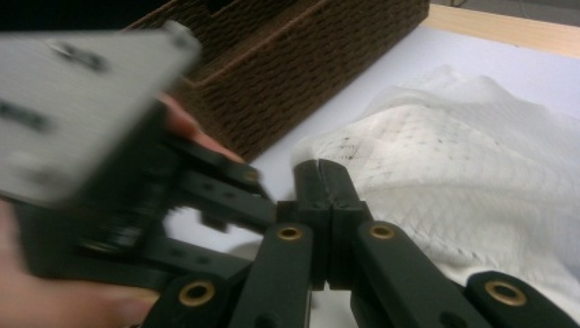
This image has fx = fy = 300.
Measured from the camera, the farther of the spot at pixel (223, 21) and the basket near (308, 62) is the spot at pixel (223, 21).
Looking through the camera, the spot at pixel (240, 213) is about 12 cm away.
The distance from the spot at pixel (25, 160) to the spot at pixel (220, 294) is 5 cm.
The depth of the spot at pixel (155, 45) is 7 cm.
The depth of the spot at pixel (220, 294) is 7 cm.
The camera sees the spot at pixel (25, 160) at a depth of 5 cm.
